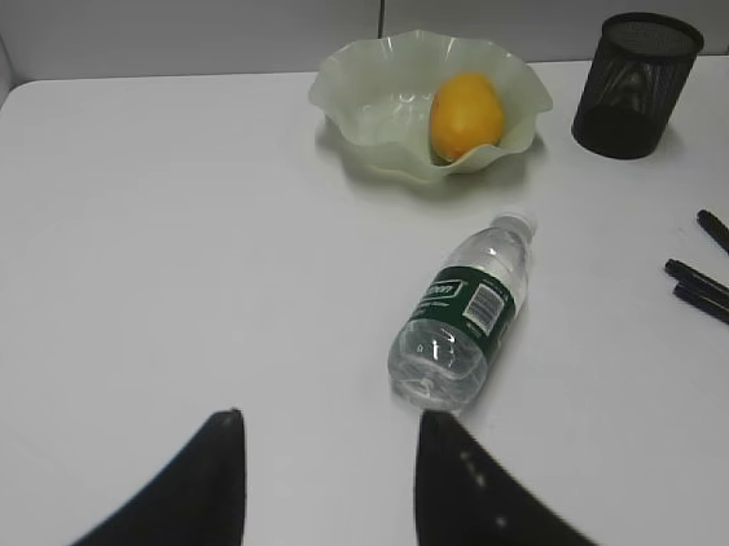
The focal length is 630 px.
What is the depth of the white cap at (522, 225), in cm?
48.5
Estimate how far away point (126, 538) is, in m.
0.076
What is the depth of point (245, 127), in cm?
62.5
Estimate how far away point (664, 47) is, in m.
0.530
